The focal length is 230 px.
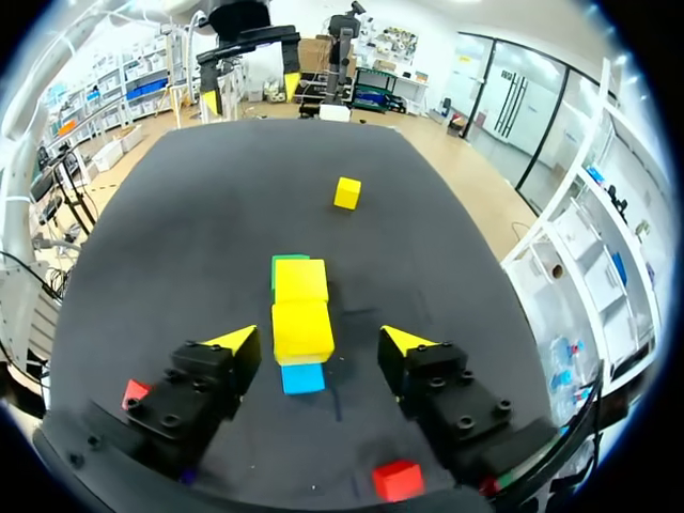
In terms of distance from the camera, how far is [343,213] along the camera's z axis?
30.9 cm

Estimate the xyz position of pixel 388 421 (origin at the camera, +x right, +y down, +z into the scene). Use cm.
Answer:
(5.3, 15.2, 15.0)

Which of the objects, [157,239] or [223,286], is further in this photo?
[157,239]

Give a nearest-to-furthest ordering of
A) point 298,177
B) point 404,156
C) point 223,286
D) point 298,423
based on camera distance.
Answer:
point 298,423
point 223,286
point 298,177
point 404,156

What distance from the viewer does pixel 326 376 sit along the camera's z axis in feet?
0.570

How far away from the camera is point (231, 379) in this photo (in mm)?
70

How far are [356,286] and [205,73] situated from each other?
0.327 metres

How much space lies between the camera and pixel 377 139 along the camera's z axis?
0.507 metres

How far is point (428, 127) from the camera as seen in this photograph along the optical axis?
10.636 ft

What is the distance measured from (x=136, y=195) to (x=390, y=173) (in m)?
0.474

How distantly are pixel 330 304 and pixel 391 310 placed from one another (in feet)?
0.211

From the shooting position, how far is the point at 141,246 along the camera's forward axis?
8.87 inches

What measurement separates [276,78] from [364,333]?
4218 millimetres

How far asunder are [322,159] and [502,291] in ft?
1.248

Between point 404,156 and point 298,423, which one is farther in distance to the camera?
point 404,156

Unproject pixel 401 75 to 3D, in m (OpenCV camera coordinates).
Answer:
(1.437, -3.385, 3.271)

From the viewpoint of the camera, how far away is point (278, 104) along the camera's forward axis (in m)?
2.979

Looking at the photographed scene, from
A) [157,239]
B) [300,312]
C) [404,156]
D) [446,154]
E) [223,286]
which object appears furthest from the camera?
[446,154]

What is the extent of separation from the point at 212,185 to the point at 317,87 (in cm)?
344.1

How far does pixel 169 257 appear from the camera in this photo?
224 mm

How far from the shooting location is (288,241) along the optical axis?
265 mm

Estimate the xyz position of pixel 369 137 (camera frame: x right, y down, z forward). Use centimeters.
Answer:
(10.3, -27.7, 50.7)

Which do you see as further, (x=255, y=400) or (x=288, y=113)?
(x=288, y=113)
